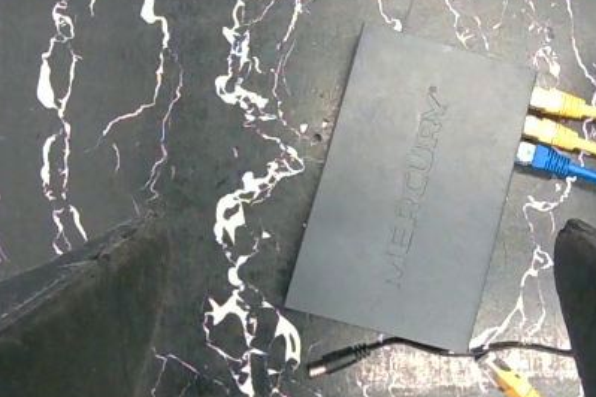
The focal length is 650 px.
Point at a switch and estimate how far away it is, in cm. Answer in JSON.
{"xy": [416, 184], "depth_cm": 34.4}
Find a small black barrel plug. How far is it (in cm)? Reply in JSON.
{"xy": [329, 361], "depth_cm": 35.4}
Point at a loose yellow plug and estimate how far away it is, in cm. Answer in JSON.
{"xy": [514, 385], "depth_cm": 34.9}
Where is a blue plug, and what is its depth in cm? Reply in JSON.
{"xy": [541, 158], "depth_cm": 35.9}
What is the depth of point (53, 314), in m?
0.095
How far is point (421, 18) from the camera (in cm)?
37.8
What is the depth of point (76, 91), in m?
0.360
